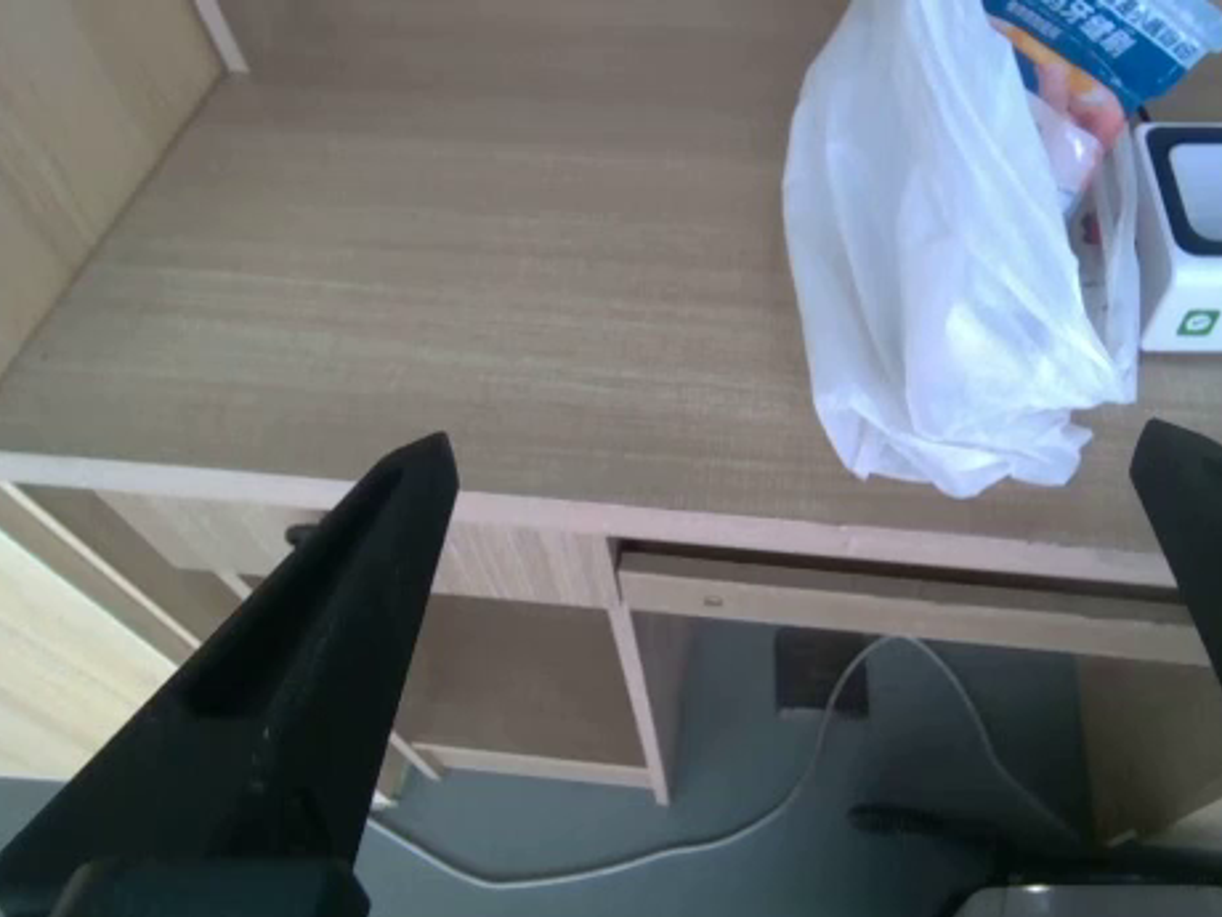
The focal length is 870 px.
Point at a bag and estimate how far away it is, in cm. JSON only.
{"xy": [949, 269], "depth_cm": 33.3}
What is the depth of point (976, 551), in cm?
39.1
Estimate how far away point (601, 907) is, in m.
0.929
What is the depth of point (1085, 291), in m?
0.413
